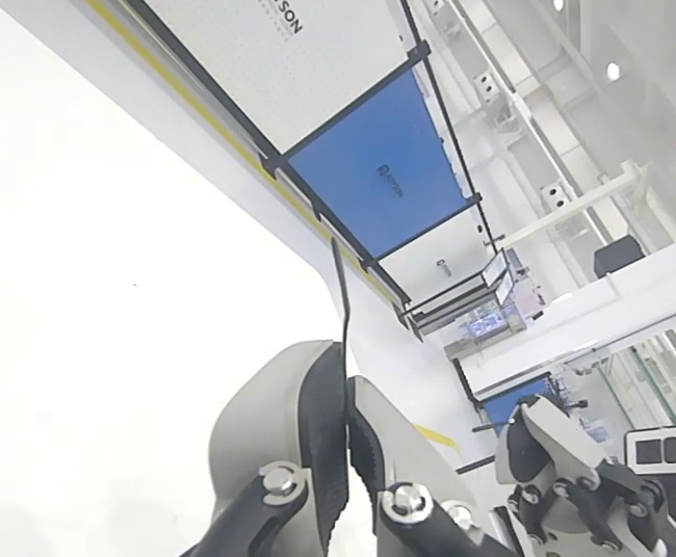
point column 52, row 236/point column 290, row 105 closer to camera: point column 52, row 236
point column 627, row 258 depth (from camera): 428 cm
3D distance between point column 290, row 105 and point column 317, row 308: 214 cm
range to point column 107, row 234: 37 cm
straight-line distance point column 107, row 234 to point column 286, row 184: 272 cm
